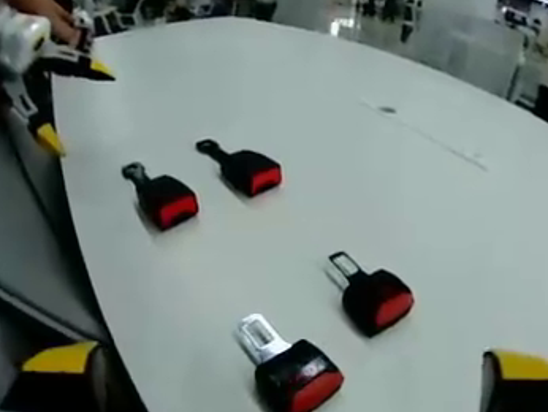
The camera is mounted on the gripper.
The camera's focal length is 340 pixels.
[request] Is the camera closer to the surface at (315, 149) than to the surface at (32, 113)? (yes/no)
[reply] No
[request] Which one's nearer, the surface at (377, 87) or the surface at (483, 257)?
[reply] The surface at (483, 257)
[request] How far do you reckon the surface at (377, 87) is from the surface at (285, 333)?
[reply] 72.1 centimeters
[request] At what distance from the camera does the surface at (347, 146) appear?
[reply] 51.8 centimeters
[request] Between the surface at (285, 333) and the surface at (222, 262), what's closest to the camera?
[reply] The surface at (285, 333)
[request] distance from the surface at (32, 113) to the surface at (315, 149)?
[reply] 40.3 centimeters
[request] How far is the surface at (347, 146) to the surface at (222, 262)?
[reply] 30.0 centimeters
